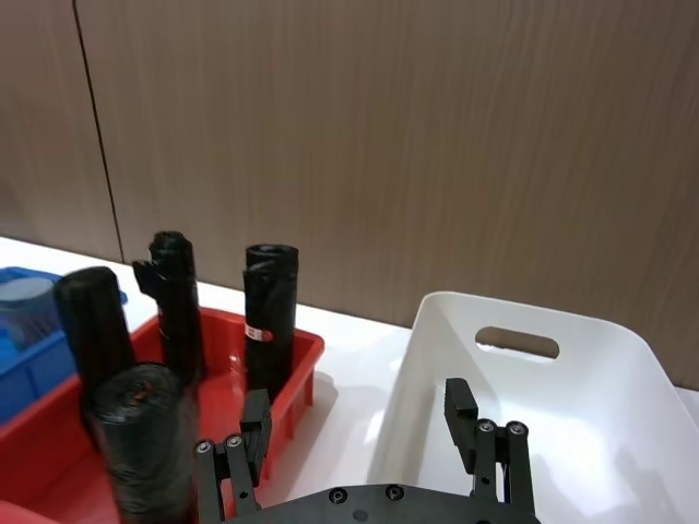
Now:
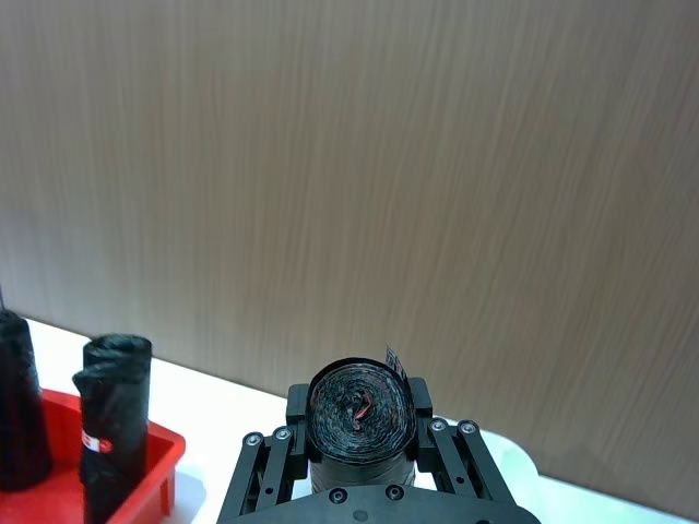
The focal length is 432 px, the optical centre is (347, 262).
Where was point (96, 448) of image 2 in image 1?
[259, 337]
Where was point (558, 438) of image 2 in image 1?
[652, 338]
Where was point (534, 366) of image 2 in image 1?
[627, 269]
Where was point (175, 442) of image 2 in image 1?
[315, 341]
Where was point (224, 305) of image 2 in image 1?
[328, 240]
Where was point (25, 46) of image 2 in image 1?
[148, 20]
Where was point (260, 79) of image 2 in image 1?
[362, 22]
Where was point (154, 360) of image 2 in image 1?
hidden
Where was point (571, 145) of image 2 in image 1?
[664, 47]
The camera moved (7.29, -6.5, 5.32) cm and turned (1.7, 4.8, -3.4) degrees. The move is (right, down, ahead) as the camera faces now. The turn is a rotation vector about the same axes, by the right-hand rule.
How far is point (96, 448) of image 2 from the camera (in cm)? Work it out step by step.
Same point in image 1: (259, 337)
Lens distortion: small
Corrected for the turn = (259, 337) rotated by (-1.7, -4.8, 3.4) degrees = (215, 345)
Parallax in x = 215 - 96 = 119 px
Pixels from centre = 215 - 347 = -132 px
Depth = (focal length * move right - pixels from centre * move ahead) / parallax = (432 * 7.29 - (-132) * 5.32) / 119 = (3149.28 - (-702.24)) / 119 = 3851.52 / 119 = 32.4 cm
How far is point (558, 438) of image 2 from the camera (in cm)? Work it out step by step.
Same point in image 1: (652, 338)
Lens distortion: small
Corrected for the turn = (652, 338) rotated by (-1.7, -4.8, 3.4) degrees = (597, 363)
Parallax in y = 363 - 438 = -75 px
Pixels from centre = 363 - 262 = 101 px
Depth = (focal length * move down - pixels from centre * move ahead) / parallax = (432 * (-6.5) - 101 * 5.32) / (-75) = (-2808 - 537.32) / (-75) = -3345.32 / (-75) = 44.6 cm
